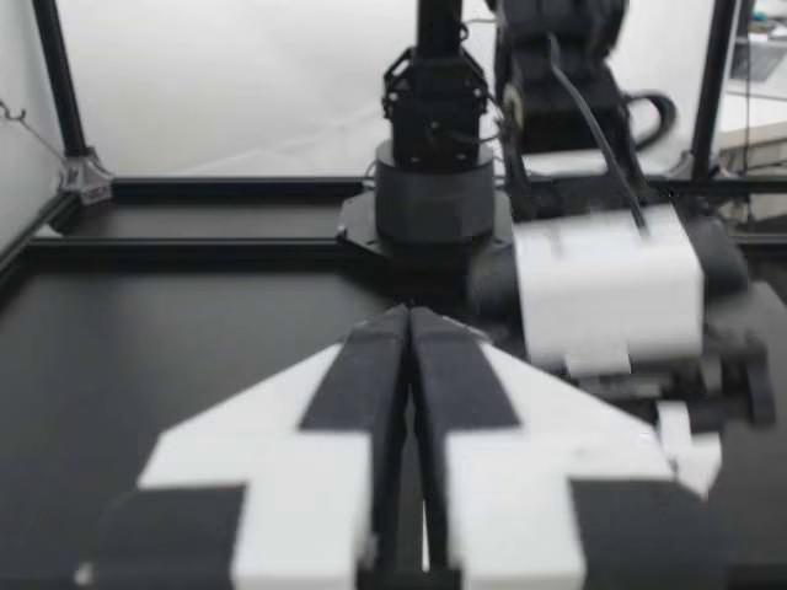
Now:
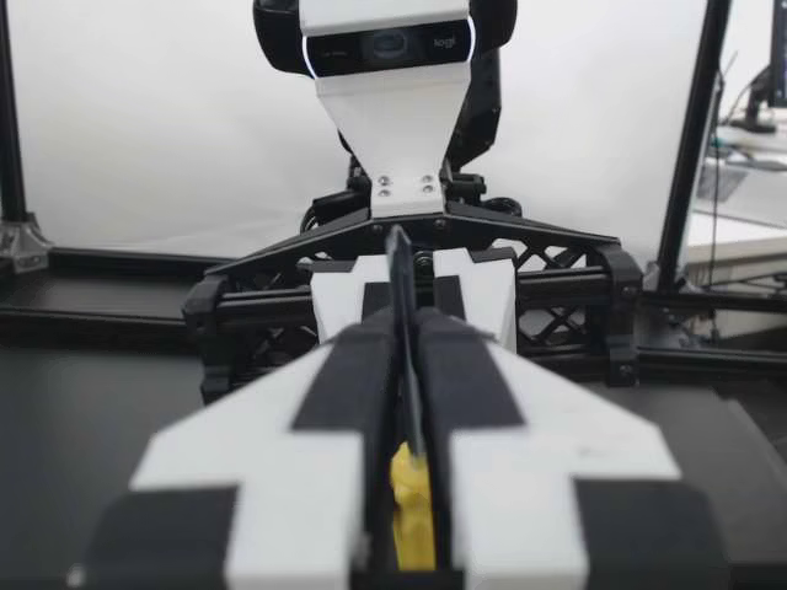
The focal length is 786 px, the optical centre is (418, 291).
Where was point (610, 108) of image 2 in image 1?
out of view
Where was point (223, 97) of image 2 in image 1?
[257, 19]
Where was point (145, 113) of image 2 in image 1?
[185, 41]
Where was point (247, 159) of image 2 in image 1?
[286, 77]
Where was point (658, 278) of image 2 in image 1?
[692, 167]
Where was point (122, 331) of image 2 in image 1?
[187, 252]
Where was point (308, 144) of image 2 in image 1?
[342, 58]
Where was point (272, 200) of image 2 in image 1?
[313, 116]
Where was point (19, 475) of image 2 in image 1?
[115, 386]
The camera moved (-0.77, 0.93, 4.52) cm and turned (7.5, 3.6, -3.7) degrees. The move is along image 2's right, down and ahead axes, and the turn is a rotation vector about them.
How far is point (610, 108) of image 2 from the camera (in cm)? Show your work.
Same point in image 1: out of view, so can't triangulate
Estimated depth ≈ 85.0 cm
